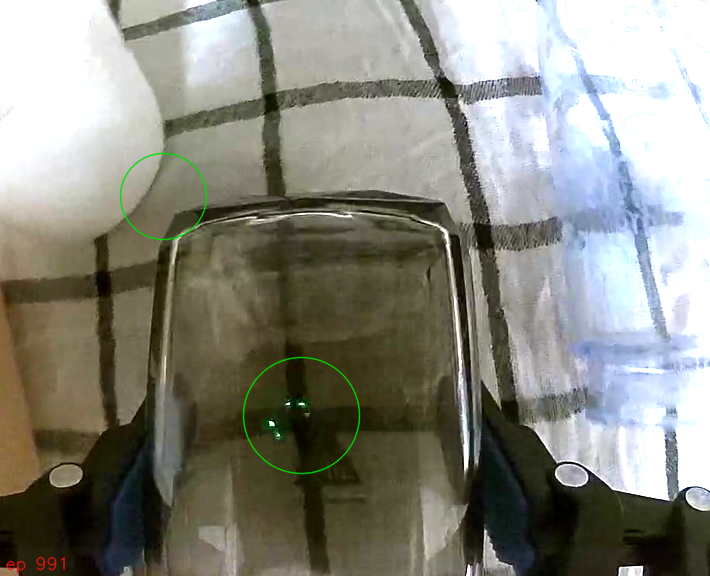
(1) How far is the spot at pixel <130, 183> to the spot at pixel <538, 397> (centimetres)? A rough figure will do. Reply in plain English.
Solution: Going straight from the spot at pixel <130, 183> to the spot at pixel <538, 397> covers 14 centimeters.
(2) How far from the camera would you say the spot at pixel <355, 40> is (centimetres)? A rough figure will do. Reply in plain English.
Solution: Seen from the camera, the spot at pixel <355, 40> lies at a depth of 15 centimeters.
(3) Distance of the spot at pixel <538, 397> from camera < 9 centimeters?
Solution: no
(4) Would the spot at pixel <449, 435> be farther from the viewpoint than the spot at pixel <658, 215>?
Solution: no
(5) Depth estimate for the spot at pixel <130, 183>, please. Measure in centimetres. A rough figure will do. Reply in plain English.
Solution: The z-distance from the camera to the spot at pixel <130, 183> is 13 centimeters.
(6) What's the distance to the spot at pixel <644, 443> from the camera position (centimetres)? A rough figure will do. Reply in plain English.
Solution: From the look of it, the spot at pixel <644, 443> is 13 centimeters from the camera.
